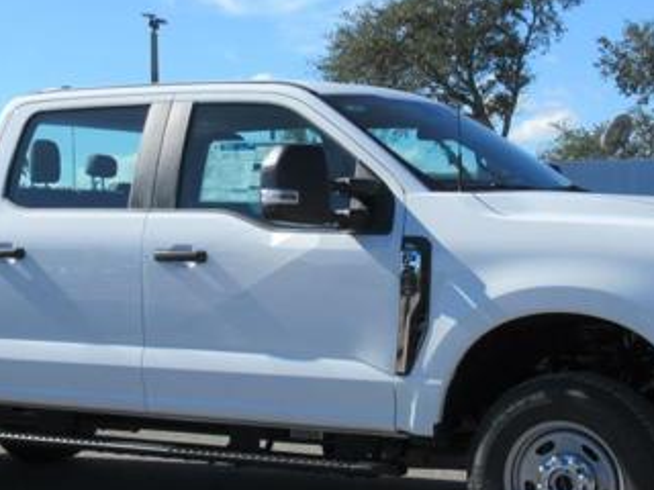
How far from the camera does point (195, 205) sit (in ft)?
19.2

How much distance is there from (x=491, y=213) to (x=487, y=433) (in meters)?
0.90

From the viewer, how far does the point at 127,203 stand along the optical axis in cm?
600

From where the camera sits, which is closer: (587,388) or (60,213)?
(587,388)

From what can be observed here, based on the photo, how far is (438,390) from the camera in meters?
5.22

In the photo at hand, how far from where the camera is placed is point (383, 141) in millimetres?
5627

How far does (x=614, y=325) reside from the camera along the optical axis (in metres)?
5.18

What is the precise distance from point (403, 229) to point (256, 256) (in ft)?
2.25

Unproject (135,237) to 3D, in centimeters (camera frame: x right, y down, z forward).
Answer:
(-89, -3, 584)

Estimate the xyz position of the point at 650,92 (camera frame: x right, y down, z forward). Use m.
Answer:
(11.78, -5.54, 46.66)

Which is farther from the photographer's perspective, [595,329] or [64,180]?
[64,180]

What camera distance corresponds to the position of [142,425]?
612cm

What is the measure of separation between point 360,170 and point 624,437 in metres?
1.58

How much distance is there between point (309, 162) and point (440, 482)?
296 centimetres

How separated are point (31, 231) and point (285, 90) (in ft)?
4.71

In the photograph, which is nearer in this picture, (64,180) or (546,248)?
(546,248)

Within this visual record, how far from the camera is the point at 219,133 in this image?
235 inches

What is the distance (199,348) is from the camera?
224 inches

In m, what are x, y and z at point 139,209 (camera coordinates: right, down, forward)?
(-0.88, -0.17, 5.93)

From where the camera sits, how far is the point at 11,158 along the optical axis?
642cm

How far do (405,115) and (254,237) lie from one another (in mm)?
994
